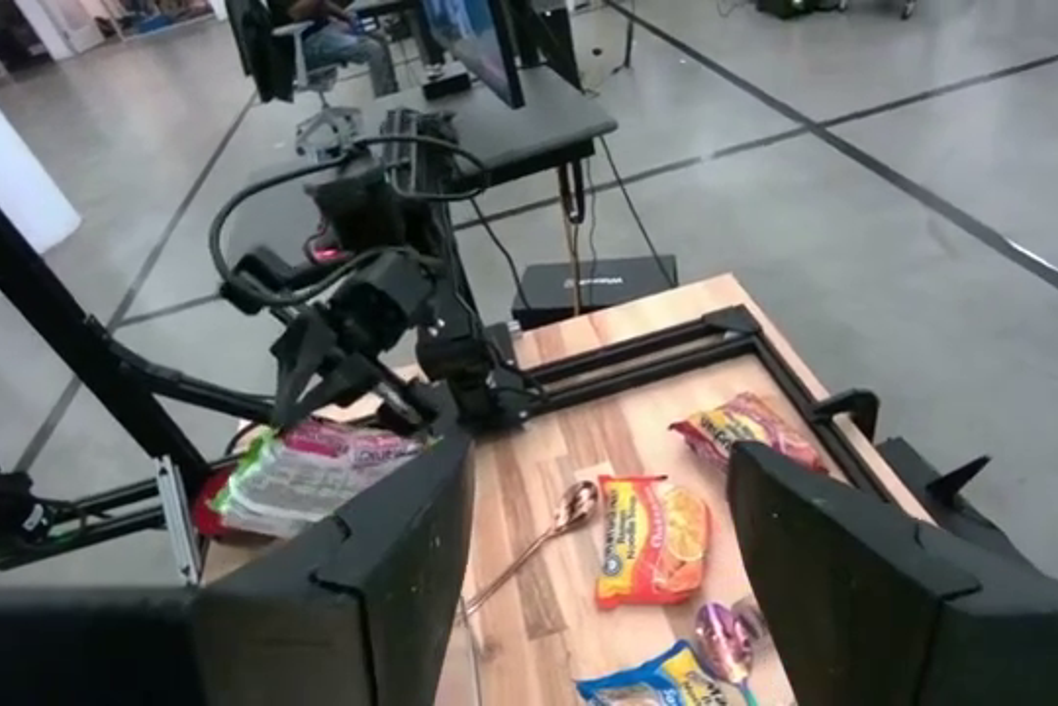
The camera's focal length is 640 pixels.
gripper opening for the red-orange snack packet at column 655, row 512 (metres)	0.098
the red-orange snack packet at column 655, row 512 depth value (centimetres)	63.8
